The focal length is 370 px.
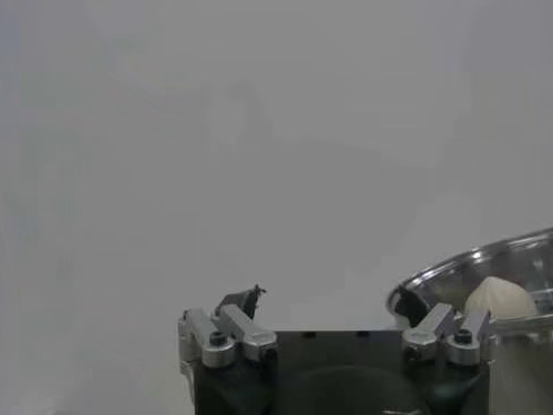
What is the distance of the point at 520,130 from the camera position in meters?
0.633

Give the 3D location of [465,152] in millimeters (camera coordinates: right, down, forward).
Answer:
(347, -100, 647)

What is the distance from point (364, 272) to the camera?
673 mm

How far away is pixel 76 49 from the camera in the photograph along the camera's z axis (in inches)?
27.72

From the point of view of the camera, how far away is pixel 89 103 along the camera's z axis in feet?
2.313

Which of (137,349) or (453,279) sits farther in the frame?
(137,349)

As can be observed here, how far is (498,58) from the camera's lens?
64.0cm

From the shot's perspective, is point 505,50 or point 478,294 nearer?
point 478,294

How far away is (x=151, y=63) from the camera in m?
0.700

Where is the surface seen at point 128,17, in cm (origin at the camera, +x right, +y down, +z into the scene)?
(-26.8, -34.6, 70.1)

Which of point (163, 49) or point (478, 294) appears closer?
point (478, 294)

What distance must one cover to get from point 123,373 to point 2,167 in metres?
0.434

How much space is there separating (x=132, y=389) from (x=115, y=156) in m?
0.433

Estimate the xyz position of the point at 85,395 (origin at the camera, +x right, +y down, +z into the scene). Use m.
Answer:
(-0.354, 0.349, 0.718)

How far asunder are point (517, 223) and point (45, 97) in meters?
0.887

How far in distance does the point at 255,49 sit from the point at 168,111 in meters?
0.196

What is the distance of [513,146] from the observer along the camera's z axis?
63.5 cm

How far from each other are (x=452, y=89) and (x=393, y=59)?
12.1 cm

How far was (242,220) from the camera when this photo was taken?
69.2 cm

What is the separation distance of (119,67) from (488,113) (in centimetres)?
67.9

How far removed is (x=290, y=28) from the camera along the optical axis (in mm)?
685
